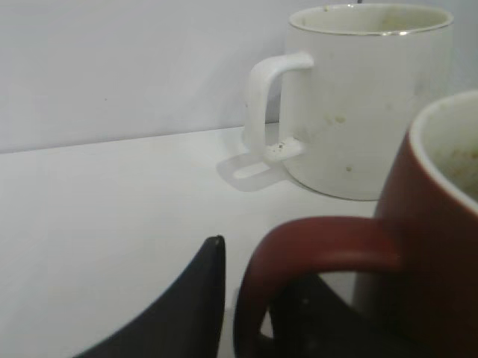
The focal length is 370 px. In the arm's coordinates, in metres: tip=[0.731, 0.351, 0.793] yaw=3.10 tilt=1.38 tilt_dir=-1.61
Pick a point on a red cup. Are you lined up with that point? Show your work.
Red cup: at (420, 236)
Going straight down, the gripper lands at: (247, 324)
Offset right in the image ≈ 0.030 m
Offset up in the image ≈ -0.034 m, ignoring height (the point only appears above the landing spot because of the viewpoint)
Image right, in the arm's axes = (cos(yaw), sin(yaw)) = (cos(3.10), sin(3.10)) = (-0.999, 0.042)
Image up, in the arm's axes = (-sin(yaw), cos(yaw)) = (-0.042, -0.999)
Move = offset right * image right + offset up * image up = 0.030 * (-0.999, 0.042) + (-0.034) * (-0.042, -0.999) = (-0.029, 0.035) m
Target = tip + move = (0.731, 0.351) + (-0.029, 0.035) = (0.702, 0.386) m
Distance to move = sqrt((-0.029)^2 + 0.035^2) = 0.045 m
Lined up (within 0.02 m)? 0.045 >= 0.02, so no
